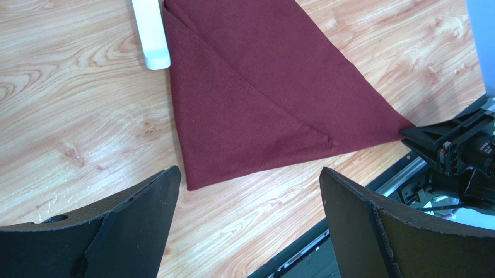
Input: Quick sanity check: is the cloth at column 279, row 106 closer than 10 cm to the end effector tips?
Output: No.
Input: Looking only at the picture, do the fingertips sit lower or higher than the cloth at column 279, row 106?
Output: Lower.
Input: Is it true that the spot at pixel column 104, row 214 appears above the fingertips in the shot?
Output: No.
